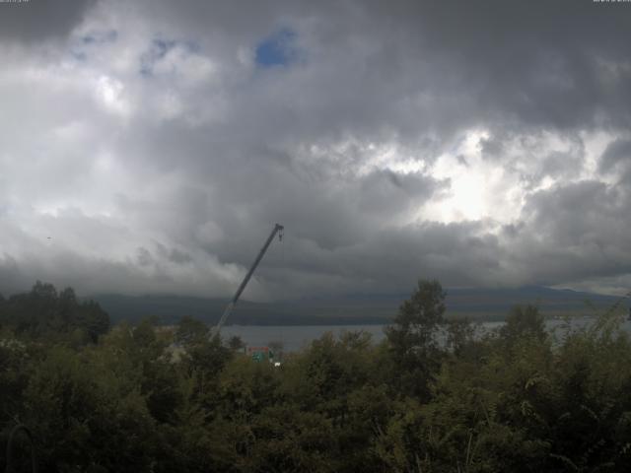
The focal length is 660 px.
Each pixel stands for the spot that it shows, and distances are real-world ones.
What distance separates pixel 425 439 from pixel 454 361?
278 inches

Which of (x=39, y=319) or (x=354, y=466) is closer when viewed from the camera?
(x=354, y=466)

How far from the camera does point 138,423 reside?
1125 cm

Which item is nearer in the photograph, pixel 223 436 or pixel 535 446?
pixel 535 446

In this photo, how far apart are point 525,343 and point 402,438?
2956 millimetres

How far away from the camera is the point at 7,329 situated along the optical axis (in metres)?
13.5

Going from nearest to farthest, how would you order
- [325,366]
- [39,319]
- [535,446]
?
[535,446] → [325,366] → [39,319]

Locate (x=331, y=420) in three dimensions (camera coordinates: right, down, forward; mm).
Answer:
(343, 3881, 13984)

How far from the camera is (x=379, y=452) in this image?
37.0 feet

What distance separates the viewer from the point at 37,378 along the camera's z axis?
35.6ft

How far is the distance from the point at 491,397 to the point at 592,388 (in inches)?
63.4

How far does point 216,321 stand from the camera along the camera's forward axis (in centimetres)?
7631

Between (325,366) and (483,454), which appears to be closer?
(483,454)

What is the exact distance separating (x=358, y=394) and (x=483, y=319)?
1584 cm

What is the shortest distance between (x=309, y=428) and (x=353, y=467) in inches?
49.6

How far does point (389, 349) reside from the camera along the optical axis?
2656 cm

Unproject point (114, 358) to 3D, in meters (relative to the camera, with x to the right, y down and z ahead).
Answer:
(-4.63, 2.81, 15.28)

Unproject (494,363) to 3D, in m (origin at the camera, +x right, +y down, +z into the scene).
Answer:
(3.27, 2.32, 12.12)

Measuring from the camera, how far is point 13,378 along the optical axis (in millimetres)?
11383

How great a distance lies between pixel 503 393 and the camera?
11312 mm

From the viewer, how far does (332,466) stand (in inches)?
498

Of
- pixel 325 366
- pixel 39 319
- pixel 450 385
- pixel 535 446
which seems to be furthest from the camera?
pixel 39 319

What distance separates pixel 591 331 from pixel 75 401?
29.8ft
